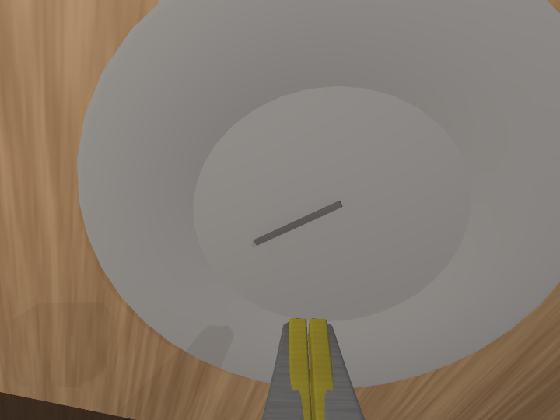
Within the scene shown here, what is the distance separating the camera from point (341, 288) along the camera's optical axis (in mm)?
228

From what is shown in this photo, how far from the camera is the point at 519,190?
0.18 metres

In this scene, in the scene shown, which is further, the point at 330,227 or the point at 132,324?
the point at 132,324

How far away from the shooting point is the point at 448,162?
7.16 inches

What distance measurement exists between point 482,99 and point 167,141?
14.5 centimetres

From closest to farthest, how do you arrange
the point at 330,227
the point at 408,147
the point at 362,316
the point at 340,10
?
the point at 340,10
the point at 408,147
the point at 330,227
the point at 362,316

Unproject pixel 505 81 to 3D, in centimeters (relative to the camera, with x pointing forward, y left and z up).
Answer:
(15.4, -9.5, 5.4)

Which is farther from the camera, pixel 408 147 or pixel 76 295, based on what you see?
pixel 76 295

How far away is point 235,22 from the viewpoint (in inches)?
5.71

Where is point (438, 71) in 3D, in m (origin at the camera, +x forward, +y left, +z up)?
(0.155, -0.067, 0.059)

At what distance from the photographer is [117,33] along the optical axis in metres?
0.16

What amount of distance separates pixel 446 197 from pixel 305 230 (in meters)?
0.08

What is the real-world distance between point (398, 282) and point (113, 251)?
0.554 ft

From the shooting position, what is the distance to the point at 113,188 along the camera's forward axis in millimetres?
186

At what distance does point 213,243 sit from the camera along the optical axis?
0.21 metres

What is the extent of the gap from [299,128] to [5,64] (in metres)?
0.14

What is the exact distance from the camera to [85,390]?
0.990 feet
